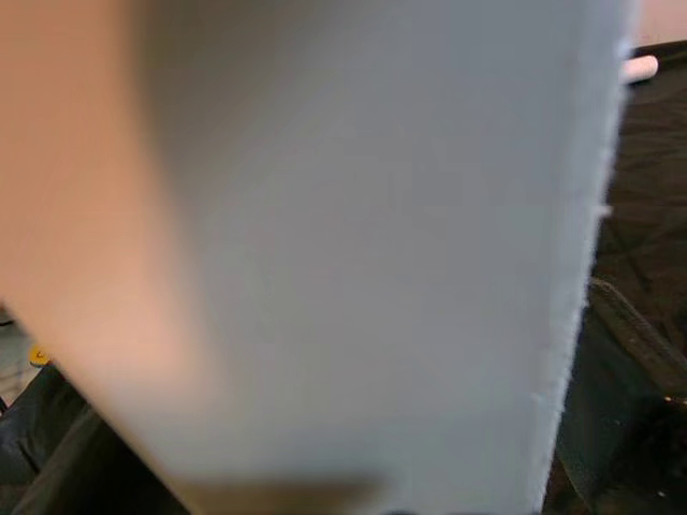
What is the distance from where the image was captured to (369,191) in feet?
0.149

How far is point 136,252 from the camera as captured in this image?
49mm

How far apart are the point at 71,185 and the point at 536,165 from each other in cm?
4.9

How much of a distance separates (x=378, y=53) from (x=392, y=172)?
0.011m

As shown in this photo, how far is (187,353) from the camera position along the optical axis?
0.180ft

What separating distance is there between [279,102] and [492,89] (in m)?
0.021

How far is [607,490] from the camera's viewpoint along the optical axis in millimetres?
63

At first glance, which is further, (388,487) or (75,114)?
(388,487)

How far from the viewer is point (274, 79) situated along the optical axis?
0.042 metres

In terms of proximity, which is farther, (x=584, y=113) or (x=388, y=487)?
(x=388, y=487)

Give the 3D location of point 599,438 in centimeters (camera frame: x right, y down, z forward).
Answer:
(3.9, 2.8, 6.6)

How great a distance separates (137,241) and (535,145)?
44 mm

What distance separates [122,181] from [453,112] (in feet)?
0.114

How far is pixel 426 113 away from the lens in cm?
4.3

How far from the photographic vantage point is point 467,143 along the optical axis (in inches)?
1.72

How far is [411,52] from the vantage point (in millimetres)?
41

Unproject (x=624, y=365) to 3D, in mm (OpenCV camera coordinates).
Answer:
(38, 15, 59)

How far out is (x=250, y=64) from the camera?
0.135ft

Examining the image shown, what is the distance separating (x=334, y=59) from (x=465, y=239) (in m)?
0.023

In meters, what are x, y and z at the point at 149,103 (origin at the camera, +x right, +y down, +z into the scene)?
(-0.020, -0.015, 0.042)
